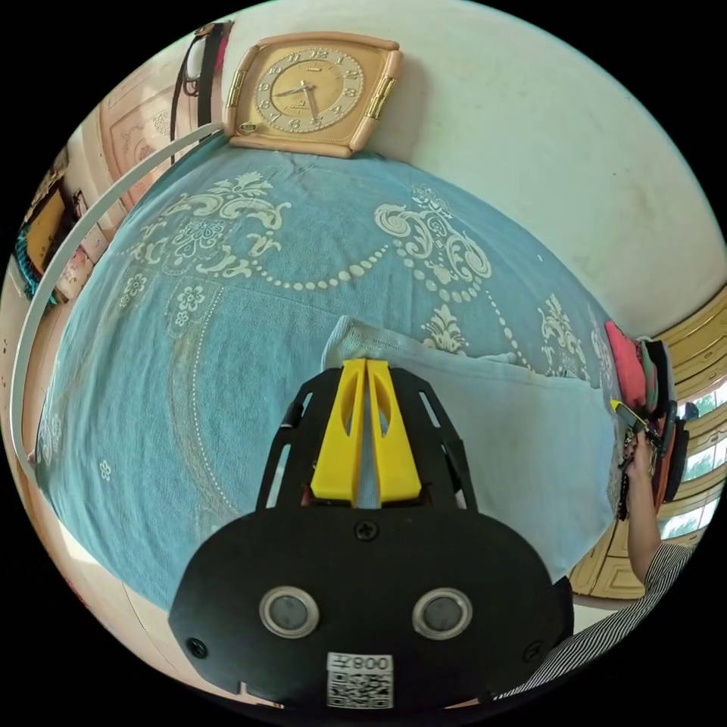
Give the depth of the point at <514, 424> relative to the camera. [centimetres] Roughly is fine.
32 cm
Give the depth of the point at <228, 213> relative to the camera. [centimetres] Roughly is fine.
30 cm
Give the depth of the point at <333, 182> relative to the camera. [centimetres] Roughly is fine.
39 cm
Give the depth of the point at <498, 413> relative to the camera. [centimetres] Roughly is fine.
31 cm
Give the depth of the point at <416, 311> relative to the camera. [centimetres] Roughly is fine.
34 cm
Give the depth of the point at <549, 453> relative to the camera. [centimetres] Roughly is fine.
33 cm
